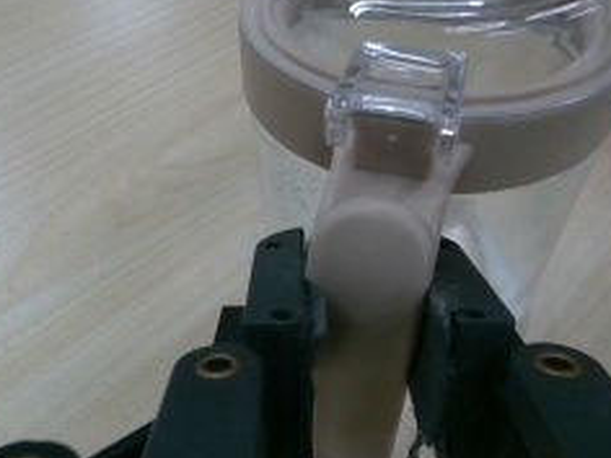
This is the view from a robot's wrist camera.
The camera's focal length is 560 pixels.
From where this photo was taken, how far away is the surface at x=89, y=81?
About 271 millimetres.
i need the depth for the surface at x=557, y=410
About 61 millimetres.
What is the distance between the surface at x=34, y=265 and the surface at x=159, y=84, measured point to point?
About 115 millimetres.
Give me the direct distance from the surface at x=446, y=397 to the surface at x=177, y=234.
About 142 millimetres.
